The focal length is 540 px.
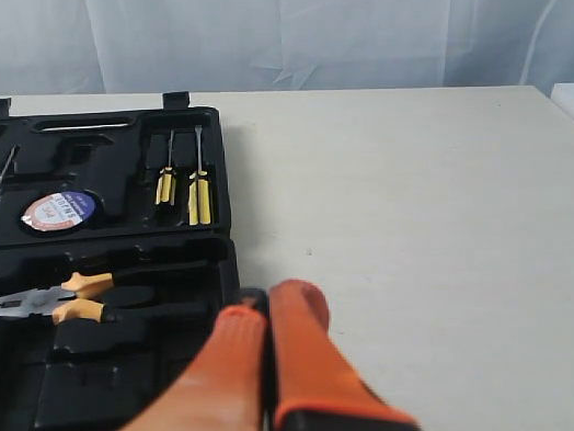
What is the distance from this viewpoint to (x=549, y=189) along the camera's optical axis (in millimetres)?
509

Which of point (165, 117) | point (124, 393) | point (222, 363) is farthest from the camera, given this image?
point (165, 117)

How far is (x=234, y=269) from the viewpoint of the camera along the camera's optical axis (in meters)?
0.383

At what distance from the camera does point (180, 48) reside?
0.753m

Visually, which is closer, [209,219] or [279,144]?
[209,219]

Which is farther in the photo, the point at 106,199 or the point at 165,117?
the point at 165,117

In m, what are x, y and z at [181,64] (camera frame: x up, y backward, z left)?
(0.218, -0.765, 0.153)

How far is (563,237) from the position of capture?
0.452 meters

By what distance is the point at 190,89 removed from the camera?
31.00 inches

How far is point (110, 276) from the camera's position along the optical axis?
38.1 centimetres

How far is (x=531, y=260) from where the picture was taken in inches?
16.87

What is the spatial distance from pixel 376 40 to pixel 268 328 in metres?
0.730

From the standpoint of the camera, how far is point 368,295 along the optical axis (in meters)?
0.394

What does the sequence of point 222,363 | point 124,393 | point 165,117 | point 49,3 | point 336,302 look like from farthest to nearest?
point 49,3 > point 165,117 > point 336,302 > point 124,393 > point 222,363

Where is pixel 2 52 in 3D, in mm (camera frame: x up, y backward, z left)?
(229, -742, 400)

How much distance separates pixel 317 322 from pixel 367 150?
48.0 cm

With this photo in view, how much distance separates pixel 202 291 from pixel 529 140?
1.311 ft

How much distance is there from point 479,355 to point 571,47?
0.622 meters

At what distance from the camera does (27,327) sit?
1.161ft

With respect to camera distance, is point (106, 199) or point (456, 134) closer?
point (106, 199)

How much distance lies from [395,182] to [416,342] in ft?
0.635

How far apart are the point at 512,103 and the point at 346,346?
17.55 inches

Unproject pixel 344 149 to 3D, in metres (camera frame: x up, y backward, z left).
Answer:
(0.069, -0.566, -0.060)
